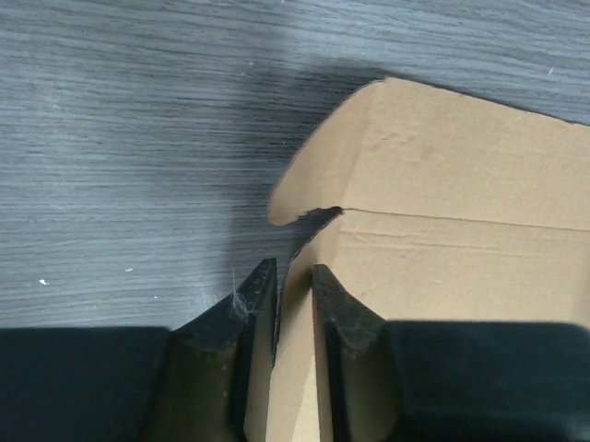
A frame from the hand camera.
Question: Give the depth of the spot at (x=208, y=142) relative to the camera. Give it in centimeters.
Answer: About 14.1 cm from the camera.

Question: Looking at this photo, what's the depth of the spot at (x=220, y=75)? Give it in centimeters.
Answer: 12.8 cm from the camera.

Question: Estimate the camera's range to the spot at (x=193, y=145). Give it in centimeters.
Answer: Maybe 14.1 cm.

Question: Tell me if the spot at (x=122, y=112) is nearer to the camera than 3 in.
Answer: no

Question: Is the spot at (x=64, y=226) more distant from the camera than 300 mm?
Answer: no

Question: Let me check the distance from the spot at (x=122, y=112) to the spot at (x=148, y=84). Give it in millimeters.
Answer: About 14 mm.

